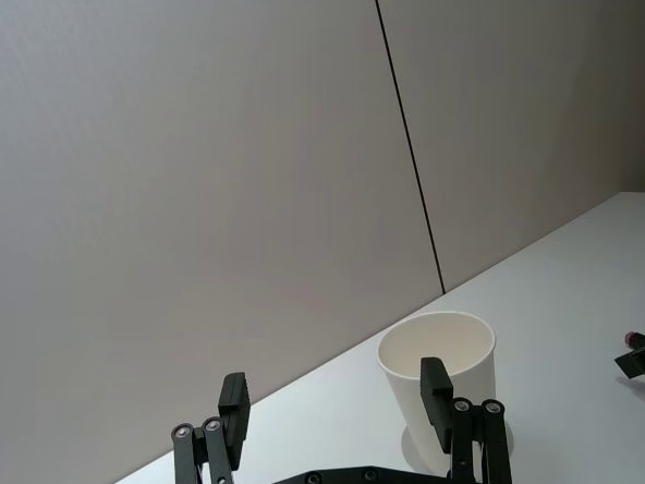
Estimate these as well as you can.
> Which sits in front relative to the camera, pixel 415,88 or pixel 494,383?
Pixel 494,383
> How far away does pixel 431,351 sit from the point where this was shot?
14.6 in
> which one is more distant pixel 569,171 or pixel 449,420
Pixel 569,171
